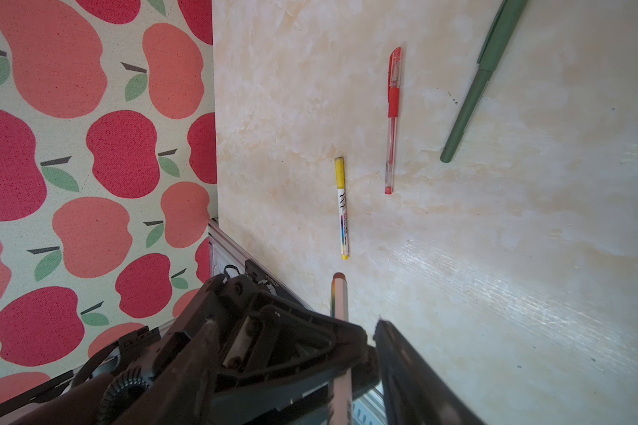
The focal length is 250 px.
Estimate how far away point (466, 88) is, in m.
0.232
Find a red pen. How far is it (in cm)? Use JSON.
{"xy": [394, 63], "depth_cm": 27.1}
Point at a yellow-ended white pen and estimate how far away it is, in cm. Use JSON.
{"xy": [338, 160], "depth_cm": 34.3}
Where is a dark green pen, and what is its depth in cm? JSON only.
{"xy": [509, 13], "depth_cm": 19.7}
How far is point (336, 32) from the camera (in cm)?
32.3
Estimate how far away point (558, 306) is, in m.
0.210
